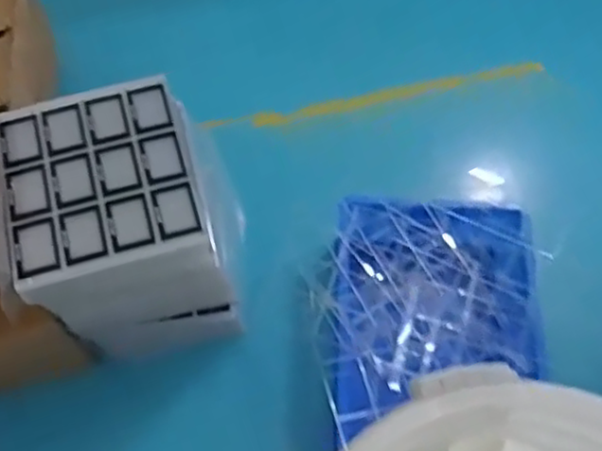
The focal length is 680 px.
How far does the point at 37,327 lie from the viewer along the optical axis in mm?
1097

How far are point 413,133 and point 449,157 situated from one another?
161mm

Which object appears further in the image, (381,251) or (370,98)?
(370,98)

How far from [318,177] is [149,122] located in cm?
77.4

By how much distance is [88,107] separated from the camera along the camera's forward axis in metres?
1.061

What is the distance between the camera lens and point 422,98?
5.650 ft

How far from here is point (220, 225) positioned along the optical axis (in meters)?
1.284

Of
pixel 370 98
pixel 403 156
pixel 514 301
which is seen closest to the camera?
pixel 514 301

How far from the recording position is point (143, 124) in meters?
1.056

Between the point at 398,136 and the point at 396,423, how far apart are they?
1.148 m

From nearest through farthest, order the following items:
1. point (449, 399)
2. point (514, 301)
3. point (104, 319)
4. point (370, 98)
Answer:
point (449, 399)
point (104, 319)
point (514, 301)
point (370, 98)

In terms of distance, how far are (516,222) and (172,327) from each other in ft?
2.207

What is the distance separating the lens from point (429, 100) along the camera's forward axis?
1734mm

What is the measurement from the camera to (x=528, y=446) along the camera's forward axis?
85.0 cm

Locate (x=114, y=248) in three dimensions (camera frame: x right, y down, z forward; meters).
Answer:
(-0.269, 0.032, 0.966)

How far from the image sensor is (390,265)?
49.25 inches

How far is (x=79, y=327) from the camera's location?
112.8 cm

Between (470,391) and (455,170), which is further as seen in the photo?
(455,170)

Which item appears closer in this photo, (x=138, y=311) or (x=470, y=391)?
(x=470, y=391)

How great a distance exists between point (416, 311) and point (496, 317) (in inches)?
5.39

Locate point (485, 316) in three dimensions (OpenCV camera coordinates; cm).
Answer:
(32.0, 15.8, 121.8)

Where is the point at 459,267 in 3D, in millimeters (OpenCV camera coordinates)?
(284, 74, 1252)

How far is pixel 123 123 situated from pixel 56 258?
0.242 meters
